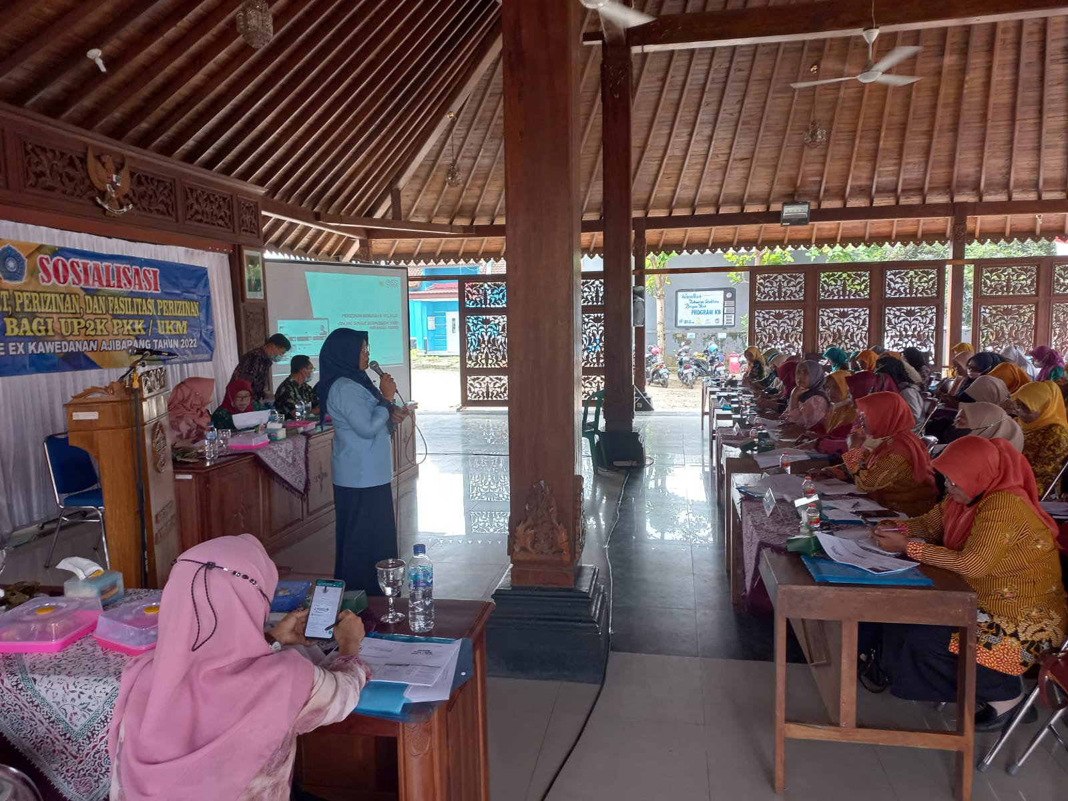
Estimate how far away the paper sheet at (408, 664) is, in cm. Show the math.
Endpoints: (358, 654), (456, 659)
True size ≈ 23.1 cm
Apparent size = √((456 − 358)² + (659 − 654)²) = 98 px
Focal length ≈ 710 px
Distance = focal length × true size / apparent size = 710 × 23.1 / 98 = 167.4 cm
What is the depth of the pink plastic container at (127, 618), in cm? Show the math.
Endpoints: (93, 633), (157, 633)
True size ≈ 15.9 cm
Apparent size = 157 − 93 = 64 px
Distance = focal length × true size / apparent size = 710 × 15.9 / 64 = 176.4 cm
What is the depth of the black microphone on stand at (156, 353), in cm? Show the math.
Endpoints: (128, 351), (178, 354)
True size ≈ 20.3 cm
Apparent size = √((178 − 128)² + (354 − 351)²) = 50 px
Distance = focal length × true size / apparent size = 710 × 20.3 / 50 = 288.3 cm
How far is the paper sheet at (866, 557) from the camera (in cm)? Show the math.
Endpoints: (815, 535), (916, 566)
True size ≈ 33.6 cm
Apparent size = √((916 − 815)² + (566 − 535)²) = 106 px
Distance = focal length × true size / apparent size = 710 × 33.6 / 106 = 225.1 cm
